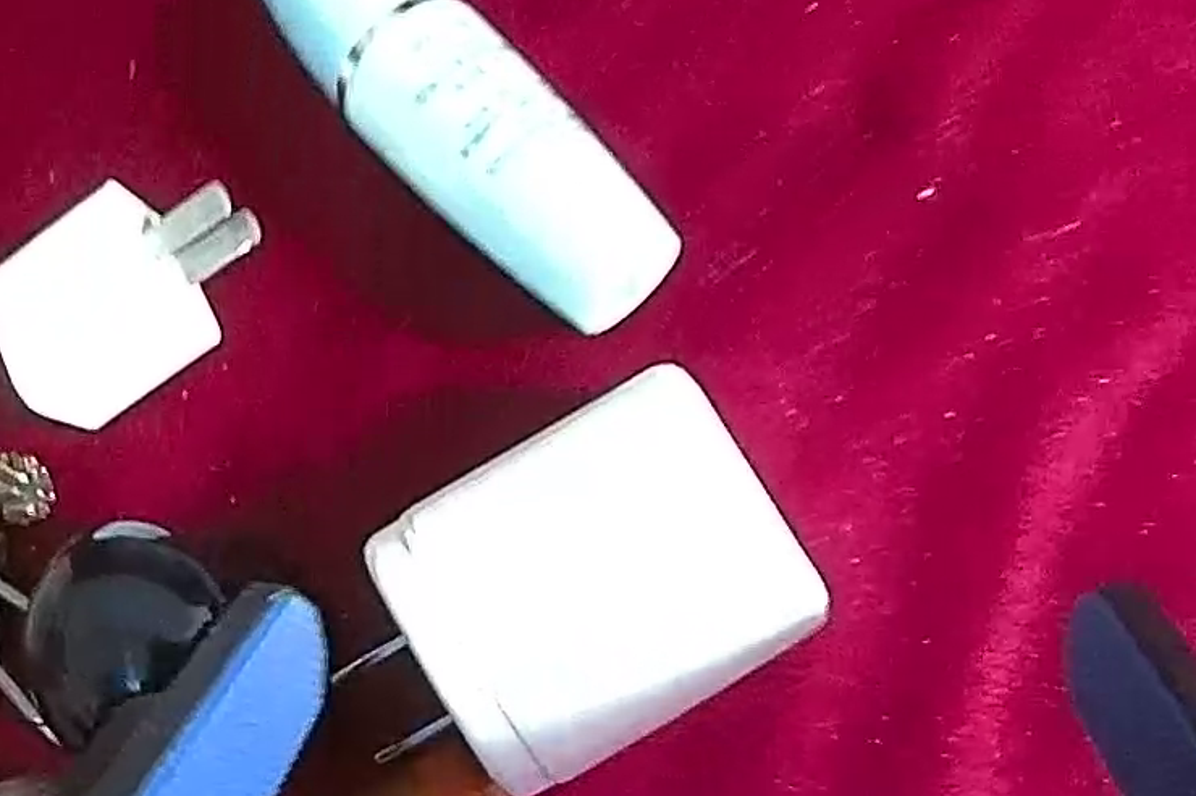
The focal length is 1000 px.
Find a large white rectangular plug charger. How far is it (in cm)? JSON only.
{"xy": [608, 569], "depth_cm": 12.6}
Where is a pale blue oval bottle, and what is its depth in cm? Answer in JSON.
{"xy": [459, 120], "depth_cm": 14.3}
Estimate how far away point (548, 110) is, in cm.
14.6
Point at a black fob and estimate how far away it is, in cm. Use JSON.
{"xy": [55, 593], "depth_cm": 11.2}
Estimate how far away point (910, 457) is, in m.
0.156
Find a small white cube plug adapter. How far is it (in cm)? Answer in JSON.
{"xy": [99, 309], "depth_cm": 13.3}
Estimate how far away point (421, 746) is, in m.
0.131
